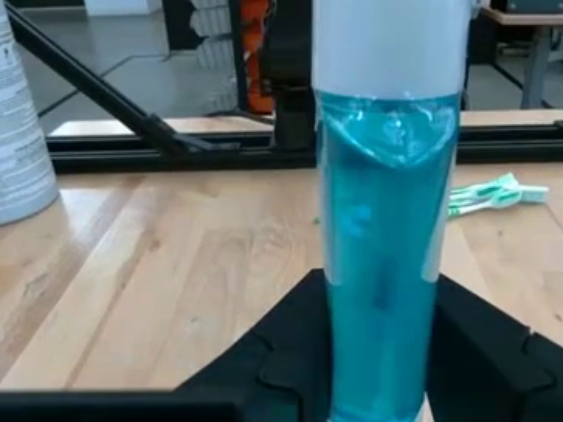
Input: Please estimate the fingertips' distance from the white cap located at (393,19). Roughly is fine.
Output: Around 0.06m.
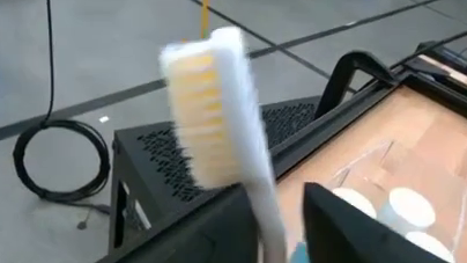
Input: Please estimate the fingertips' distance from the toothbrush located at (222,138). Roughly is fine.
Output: Around 0.04m.
